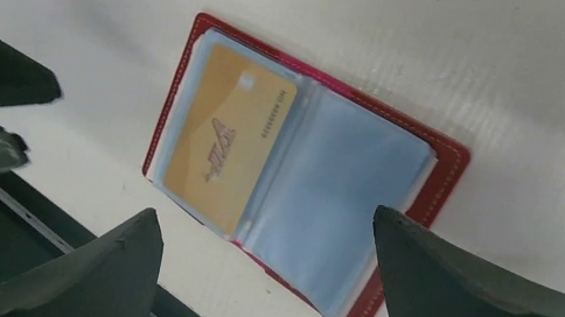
Prompt: Work out how far the tan credit card at <242, 103> is from the camera's viewpoint. [centimetres] Answer in a sentence.
Response: The range from the camera to the tan credit card at <242, 103> is 22.6 centimeters.

Prompt: From the red cover at <452, 155>, how far is the tan credit card at <242, 103>? [centimetres] Answer in a sentence.
Response: A string stretched from the red cover at <452, 155> to the tan credit card at <242, 103> would measure 10.1 centimeters.

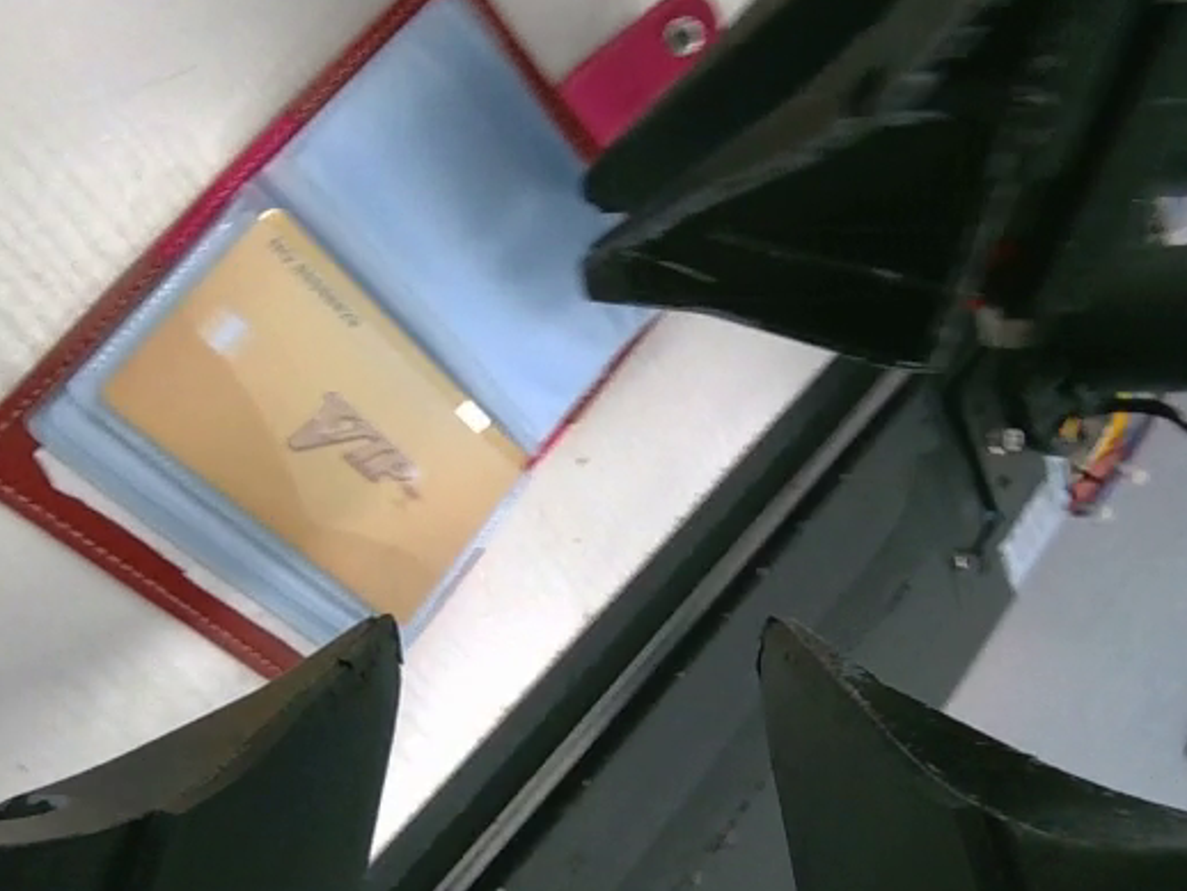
Prompt: Work out how far the tan card at <278, 383> is from the camera's viewpoint. [centimetres] Answer in a sentence.
Response: The range from the camera to the tan card at <278, 383> is 19.6 centimeters.

